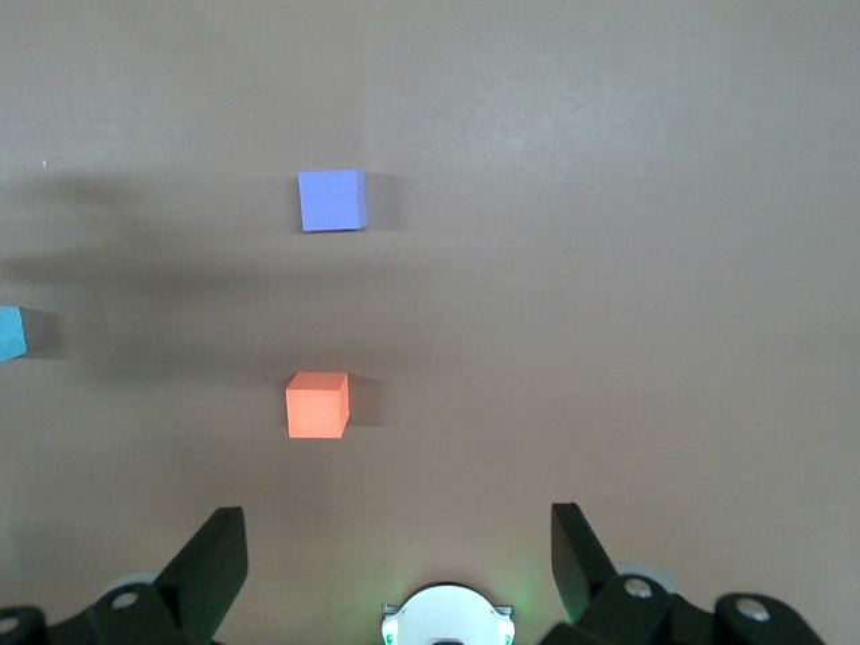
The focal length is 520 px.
**left or right of the jaws: the blue block at x=332, y=195**
left

**How far are the fingers' ends from the orange block at x=317, y=395?**
44.7 cm

**What's the forward offset of the blue block at x=332, y=195 from the fingertips along the tool axis?**
39.4 cm

